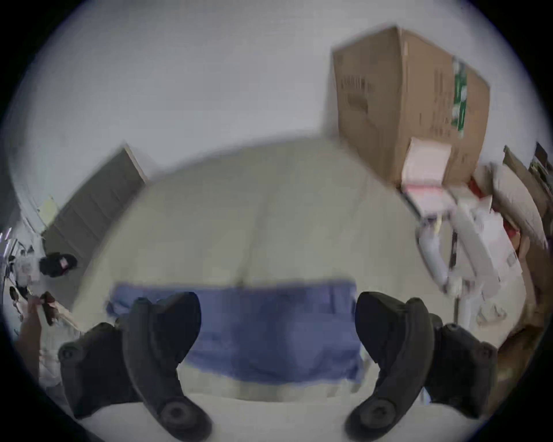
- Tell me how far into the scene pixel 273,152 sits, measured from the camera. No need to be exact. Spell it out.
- Seventy-seven centimetres
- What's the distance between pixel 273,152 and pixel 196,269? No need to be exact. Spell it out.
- Sixty-four centimetres
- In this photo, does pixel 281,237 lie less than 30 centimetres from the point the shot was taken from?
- No
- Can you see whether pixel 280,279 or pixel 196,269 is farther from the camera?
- Pixel 196,269
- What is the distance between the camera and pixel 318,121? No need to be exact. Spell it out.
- Eighty-four centimetres
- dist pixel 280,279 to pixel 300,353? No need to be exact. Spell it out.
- Fifteen centimetres
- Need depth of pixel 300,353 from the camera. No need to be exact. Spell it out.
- Twenty-one centimetres
